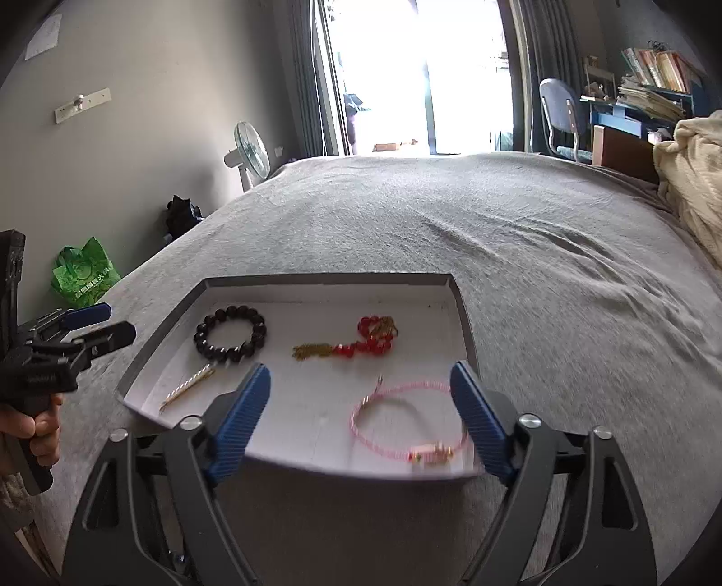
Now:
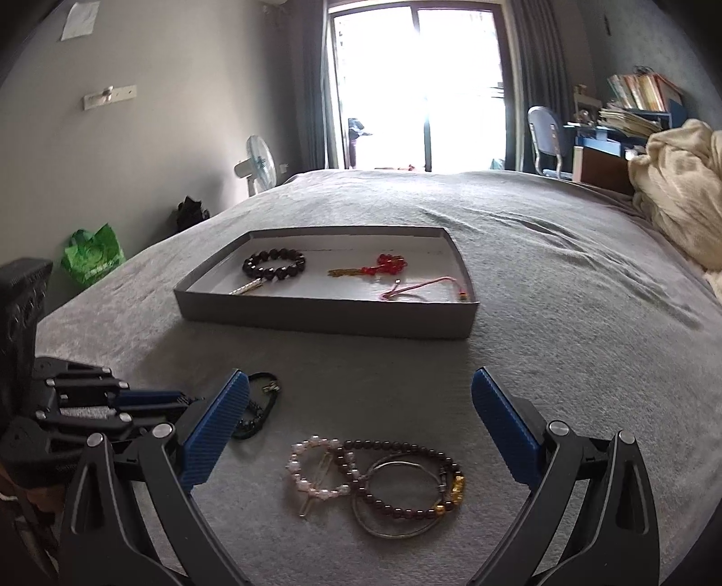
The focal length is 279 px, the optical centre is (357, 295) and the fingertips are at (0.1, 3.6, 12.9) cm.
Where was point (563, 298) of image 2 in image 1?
[600, 389]
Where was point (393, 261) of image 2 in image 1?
[377, 336]
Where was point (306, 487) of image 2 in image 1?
out of view
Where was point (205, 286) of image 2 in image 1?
[152, 373]
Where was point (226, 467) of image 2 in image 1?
out of view
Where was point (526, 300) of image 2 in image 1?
[555, 405]
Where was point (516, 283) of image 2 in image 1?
[544, 368]
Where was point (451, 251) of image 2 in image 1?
[458, 315]
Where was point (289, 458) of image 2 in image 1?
out of view
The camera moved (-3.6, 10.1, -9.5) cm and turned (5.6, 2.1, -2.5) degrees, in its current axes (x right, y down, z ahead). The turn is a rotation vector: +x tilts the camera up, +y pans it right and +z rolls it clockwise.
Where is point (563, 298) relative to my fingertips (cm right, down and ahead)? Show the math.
In image 1: (600, 389)
Lens distortion: too large to triangulate
Depth ≈ 25.2 cm
Right of the camera ≈ 23.3 cm
Down from the camera ≈ 0.3 cm
Offset = (right, down, depth) - fingertips = (23.3, 0.3, 25.2) - (0.1, 3.6, 12.9) = (23.2, -3.3, 12.3) cm
Is that point where the fingertips would close? no
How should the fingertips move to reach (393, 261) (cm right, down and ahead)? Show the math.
In image 1: (377, 336)
Lens distortion: small
With the camera's turn undone = (377, 336) rotated by (-5.6, -2.1, 2.5) degrees = (365, 365)
Shift in y = 365 - 261 = 104 px
Pixels from centre = 365 - 295 = 70 px
Depth = (focal length · move down - pixels from centre · move ahead) / shift = (279 · 10.1 - 70 · (-9.5)) / 104 = (2817.9 - (-665)) / 104 = 3482.9 / 104 = 33.5 cm
Right of the camera = (x - centre x) · depth / focal length = (393 - 357) · 33.5 / 279 = 4.3 cm
Down from the camera = (y - centre y) · depth / focal length = (261 - 295) · 33.5 / 279 = -4.1 cm
Offset = (right, down, depth) - fingertips = (4.3, -4.1, 33.5) - (0.1, 3.6, 12.9) = (4.2, -7.7, 20.6) cm
Is that point where the fingertips would close? no
